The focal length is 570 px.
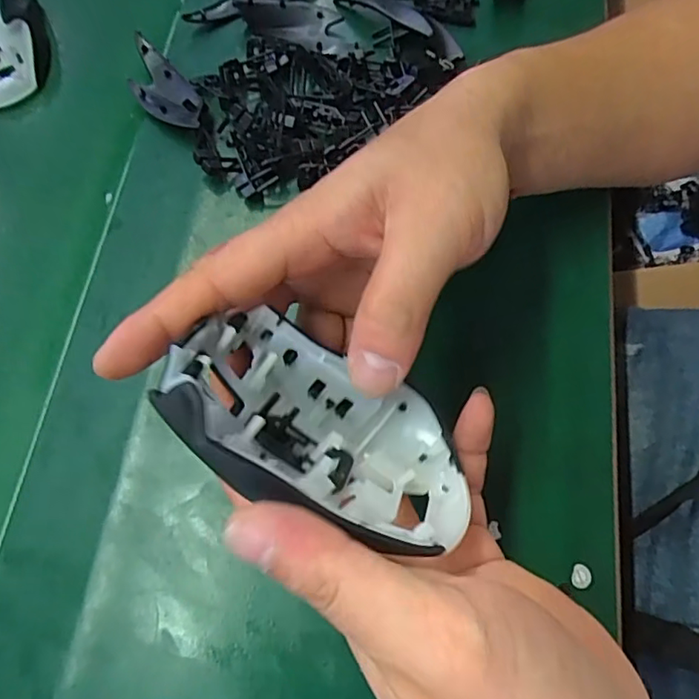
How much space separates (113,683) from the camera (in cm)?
25.6

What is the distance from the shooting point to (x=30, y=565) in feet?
0.90

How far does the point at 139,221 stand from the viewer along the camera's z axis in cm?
34.0

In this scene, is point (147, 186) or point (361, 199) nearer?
point (361, 199)

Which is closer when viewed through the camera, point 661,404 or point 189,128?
point 189,128

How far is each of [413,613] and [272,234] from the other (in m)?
0.13

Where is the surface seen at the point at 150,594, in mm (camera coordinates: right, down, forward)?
(-95, 117, 271)

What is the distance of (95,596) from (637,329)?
0.40m

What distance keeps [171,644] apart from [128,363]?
14.8 centimetres

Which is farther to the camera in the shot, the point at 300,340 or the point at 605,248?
the point at 605,248

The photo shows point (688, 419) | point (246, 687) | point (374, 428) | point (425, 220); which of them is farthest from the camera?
point (688, 419)

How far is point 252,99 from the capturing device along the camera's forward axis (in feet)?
1.19

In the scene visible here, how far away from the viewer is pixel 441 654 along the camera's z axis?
0.14 metres

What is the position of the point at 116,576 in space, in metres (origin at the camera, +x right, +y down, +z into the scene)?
(-0.112, 0.109, 0.273)

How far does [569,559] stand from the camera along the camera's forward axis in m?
0.27

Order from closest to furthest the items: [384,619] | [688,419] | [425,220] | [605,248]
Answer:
1. [384,619]
2. [425,220]
3. [605,248]
4. [688,419]

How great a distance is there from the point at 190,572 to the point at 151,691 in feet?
0.17

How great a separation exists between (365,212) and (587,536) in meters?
0.20

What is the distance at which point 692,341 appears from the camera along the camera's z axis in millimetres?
401

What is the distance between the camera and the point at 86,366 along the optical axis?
1.005ft

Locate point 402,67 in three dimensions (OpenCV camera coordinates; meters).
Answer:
(0.033, -0.176, 0.355)

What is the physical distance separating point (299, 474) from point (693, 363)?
1.018 ft

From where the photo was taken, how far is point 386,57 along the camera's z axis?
359 mm
